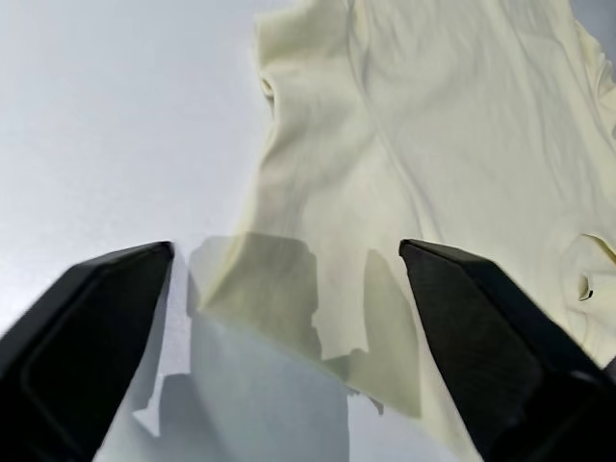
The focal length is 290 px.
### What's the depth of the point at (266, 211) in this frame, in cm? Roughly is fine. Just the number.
12

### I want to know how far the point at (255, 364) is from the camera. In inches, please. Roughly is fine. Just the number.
4

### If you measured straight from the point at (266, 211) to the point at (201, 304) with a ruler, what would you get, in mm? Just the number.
42

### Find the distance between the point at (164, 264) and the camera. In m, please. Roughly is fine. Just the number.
0.09

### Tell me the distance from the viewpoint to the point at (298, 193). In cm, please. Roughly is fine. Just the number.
12

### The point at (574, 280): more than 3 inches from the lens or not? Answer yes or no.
Yes.

